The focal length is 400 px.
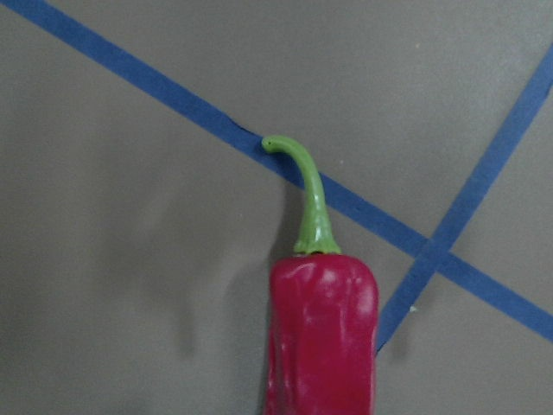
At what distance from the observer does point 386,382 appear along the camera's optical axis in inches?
6.85

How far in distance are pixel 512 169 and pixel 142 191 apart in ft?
0.503

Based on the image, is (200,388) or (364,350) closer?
(364,350)

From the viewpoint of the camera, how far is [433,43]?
15.9cm

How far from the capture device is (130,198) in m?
0.169

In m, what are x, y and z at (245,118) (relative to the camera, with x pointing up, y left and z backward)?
(0.037, 0.013, -0.164)

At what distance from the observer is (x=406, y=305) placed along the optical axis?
170mm

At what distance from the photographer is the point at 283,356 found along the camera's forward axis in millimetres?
138

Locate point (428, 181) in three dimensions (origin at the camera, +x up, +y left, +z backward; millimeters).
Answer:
(11, -62, -165)

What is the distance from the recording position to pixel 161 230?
0.558ft

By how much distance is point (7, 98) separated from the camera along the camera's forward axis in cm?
16.6

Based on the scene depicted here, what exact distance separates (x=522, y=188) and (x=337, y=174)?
0.076 metres

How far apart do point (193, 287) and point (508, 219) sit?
0.442 feet

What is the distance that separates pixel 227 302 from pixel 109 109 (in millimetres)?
95

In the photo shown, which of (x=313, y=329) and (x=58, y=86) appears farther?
(x=58, y=86)

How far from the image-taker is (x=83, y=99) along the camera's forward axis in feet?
0.542

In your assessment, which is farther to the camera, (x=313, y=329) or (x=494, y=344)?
(x=494, y=344)

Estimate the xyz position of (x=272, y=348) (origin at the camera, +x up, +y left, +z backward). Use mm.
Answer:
(-58, 2, -166)

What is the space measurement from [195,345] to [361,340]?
76mm

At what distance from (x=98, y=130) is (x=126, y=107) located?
15 millimetres

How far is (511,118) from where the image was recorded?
0.162 meters
